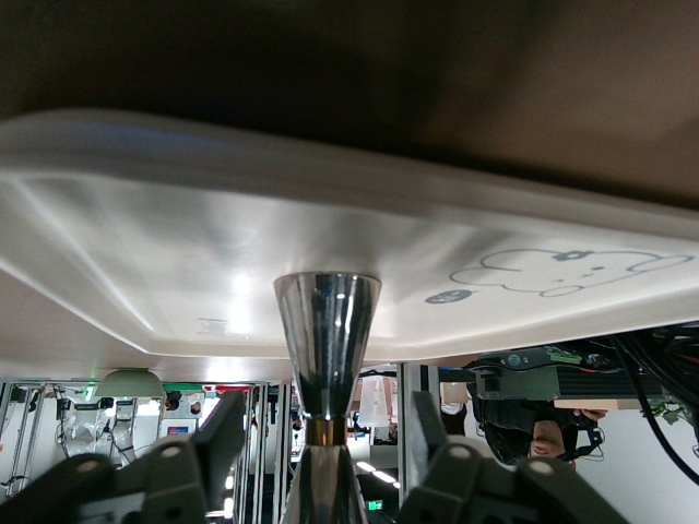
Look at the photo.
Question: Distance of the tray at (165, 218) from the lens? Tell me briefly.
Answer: The estimated depth of the tray at (165, 218) from the camera is 9.5 centimeters.

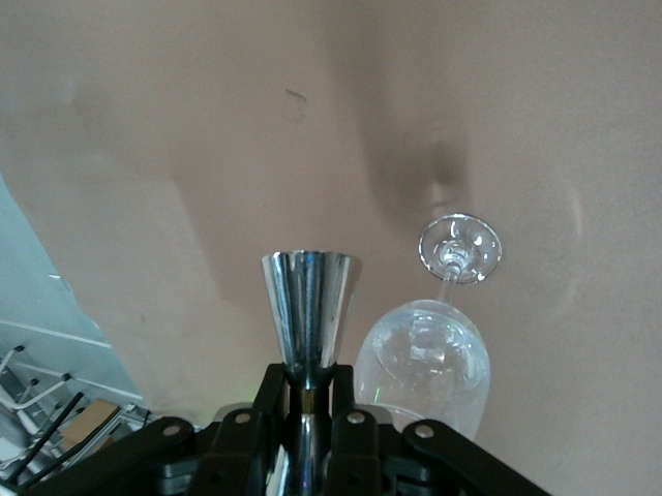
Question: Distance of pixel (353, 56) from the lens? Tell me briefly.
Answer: The estimated depth of pixel (353, 56) from the camera is 29.9 centimeters.

